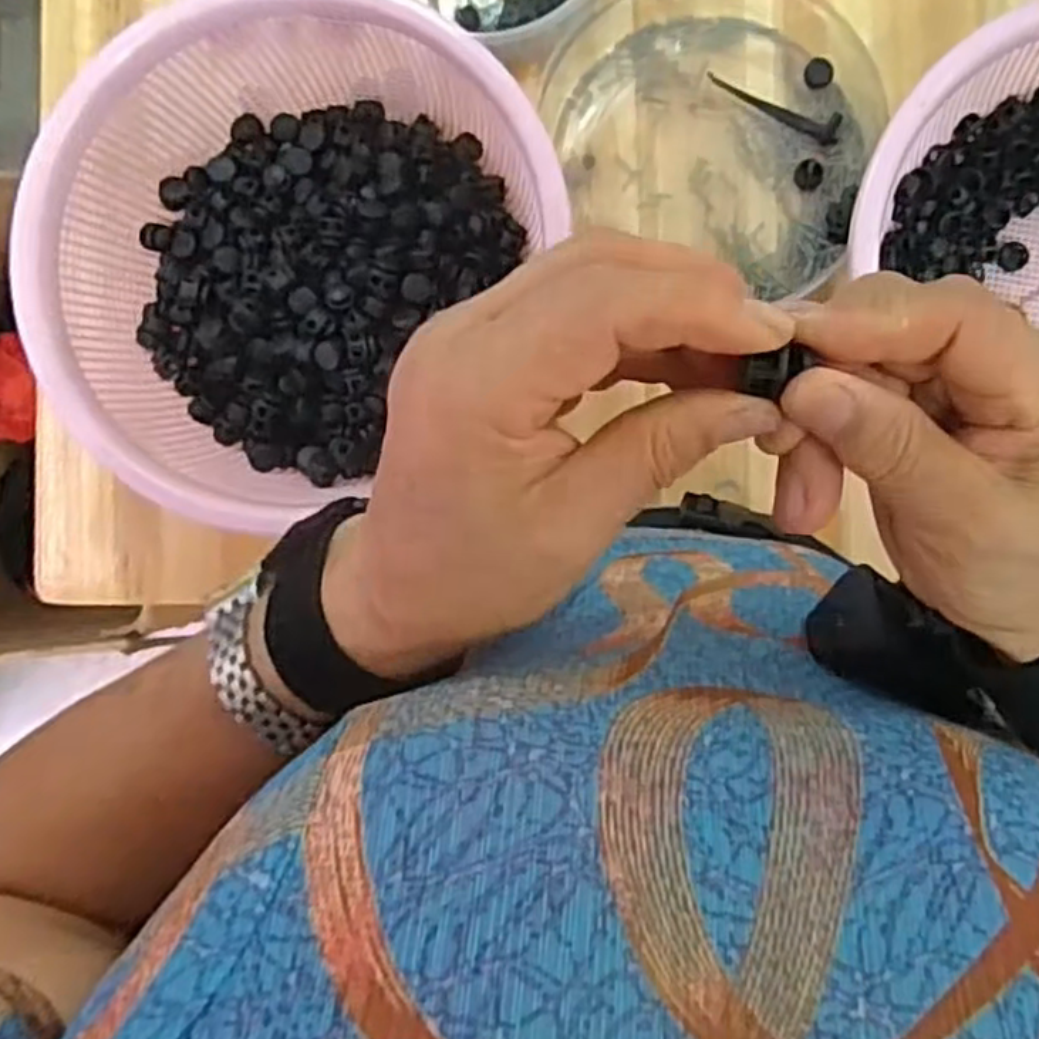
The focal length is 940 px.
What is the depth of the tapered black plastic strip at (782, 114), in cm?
56.9
